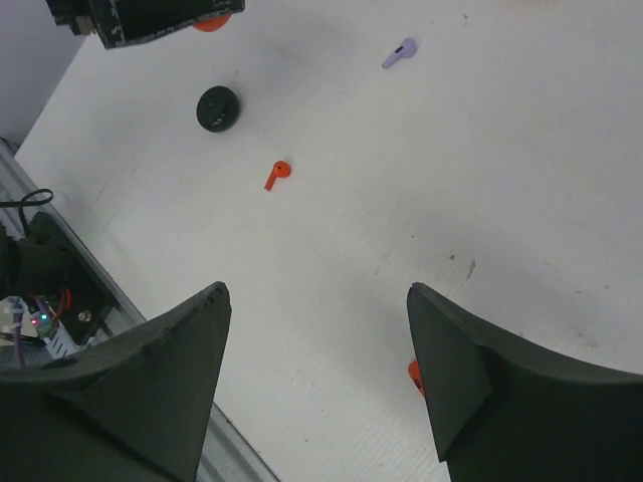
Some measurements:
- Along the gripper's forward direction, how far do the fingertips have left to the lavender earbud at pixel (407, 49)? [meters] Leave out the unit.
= 0.265
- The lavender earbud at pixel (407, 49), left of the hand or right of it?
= right
